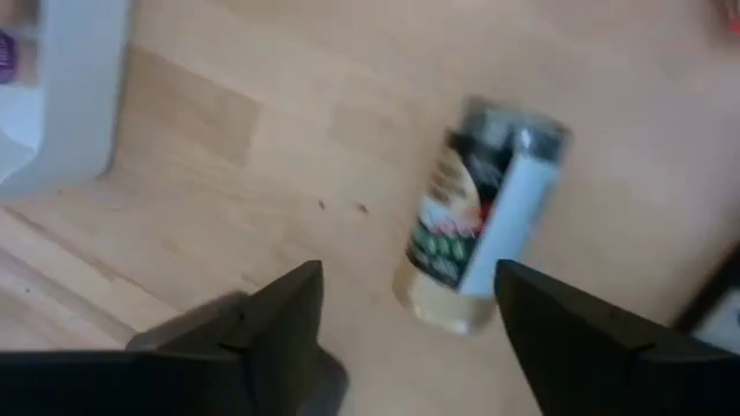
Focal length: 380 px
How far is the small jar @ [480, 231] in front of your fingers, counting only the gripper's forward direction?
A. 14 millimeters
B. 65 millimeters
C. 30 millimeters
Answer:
B
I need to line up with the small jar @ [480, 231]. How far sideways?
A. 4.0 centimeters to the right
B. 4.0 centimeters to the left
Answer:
A
